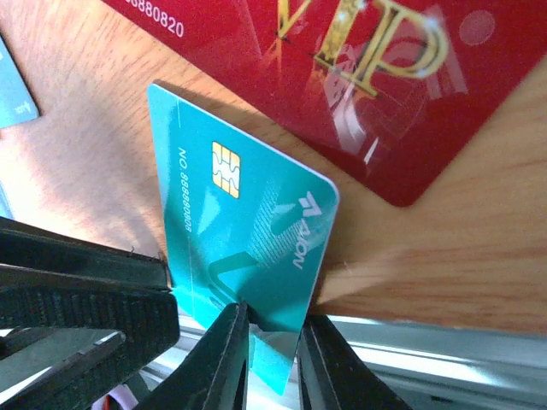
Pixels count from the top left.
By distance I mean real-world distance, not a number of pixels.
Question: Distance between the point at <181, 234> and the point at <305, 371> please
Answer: Approximately 2.0 inches

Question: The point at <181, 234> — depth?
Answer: Approximately 3.9 inches

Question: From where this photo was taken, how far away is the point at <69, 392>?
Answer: Approximately 3.2 inches

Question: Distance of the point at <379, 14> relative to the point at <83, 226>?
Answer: Approximately 6.2 inches

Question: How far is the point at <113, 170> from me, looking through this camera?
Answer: Approximately 4.4 inches

